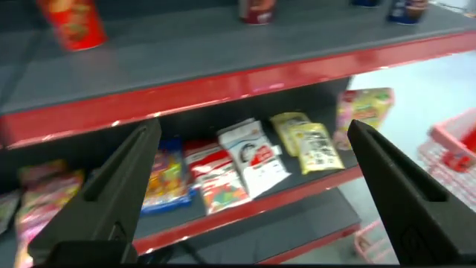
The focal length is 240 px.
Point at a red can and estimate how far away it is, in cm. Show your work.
Location: (71, 15)
Endpoints: (54, 28), (97, 12)
Apparent size = √((97 − 54)² + (28 − 12)²) = 46 px
Physical size ≈ 7.2 cm
Distance = focal length × physical size ÷ apparent size = 240 × 7.2 ÷ 46 = 37.6 cm
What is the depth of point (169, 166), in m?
0.704
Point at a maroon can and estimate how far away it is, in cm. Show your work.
Location: (258, 14)
Endpoints: (239, 12), (273, 12)
Apparent size = 273 − 239 = 34 px
Physical size ≈ 6.7 cm
Distance = focal length × physical size ÷ apparent size = 240 × 6.7 ÷ 34 = 47.3 cm
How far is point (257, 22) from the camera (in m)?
0.482
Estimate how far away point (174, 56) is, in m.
0.396
